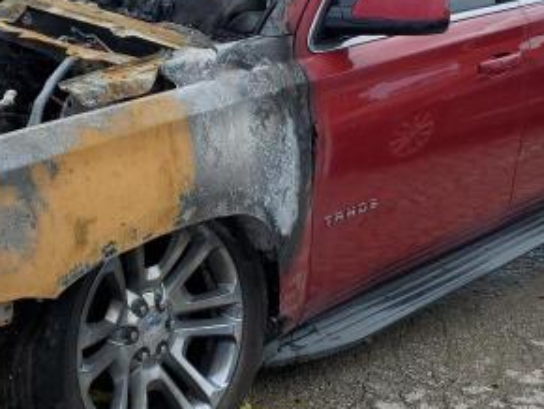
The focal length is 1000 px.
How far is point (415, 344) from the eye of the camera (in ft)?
13.1

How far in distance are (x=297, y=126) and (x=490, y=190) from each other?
121 centimetres

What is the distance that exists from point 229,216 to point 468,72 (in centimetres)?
114

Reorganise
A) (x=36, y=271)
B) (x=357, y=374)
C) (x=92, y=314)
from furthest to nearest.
(x=357, y=374) → (x=92, y=314) → (x=36, y=271)

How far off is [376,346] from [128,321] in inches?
55.9

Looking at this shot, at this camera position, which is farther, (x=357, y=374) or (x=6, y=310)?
(x=357, y=374)

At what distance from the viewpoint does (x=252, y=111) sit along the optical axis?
282 centimetres

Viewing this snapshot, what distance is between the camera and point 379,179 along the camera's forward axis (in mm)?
3270

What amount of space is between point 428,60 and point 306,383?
3.95 ft

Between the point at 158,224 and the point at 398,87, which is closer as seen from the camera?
the point at 158,224

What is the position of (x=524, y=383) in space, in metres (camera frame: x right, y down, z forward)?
(0.92, 0.65, 3.79)

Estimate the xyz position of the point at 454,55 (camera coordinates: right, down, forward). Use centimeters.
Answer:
(62, -51, 344)

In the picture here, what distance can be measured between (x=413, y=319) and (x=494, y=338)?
323 millimetres

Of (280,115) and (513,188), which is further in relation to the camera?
(513,188)

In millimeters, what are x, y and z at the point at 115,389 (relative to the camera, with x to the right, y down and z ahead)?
(-443, 521, 2817)

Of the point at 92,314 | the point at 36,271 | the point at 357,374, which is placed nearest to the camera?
the point at 36,271

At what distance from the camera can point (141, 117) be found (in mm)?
2551

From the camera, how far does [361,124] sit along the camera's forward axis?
314cm

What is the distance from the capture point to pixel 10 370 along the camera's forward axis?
254 centimetres

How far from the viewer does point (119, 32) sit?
318cm

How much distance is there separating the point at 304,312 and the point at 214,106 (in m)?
0.85

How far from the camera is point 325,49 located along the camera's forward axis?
3.06 meters

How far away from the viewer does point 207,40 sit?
9.97ft
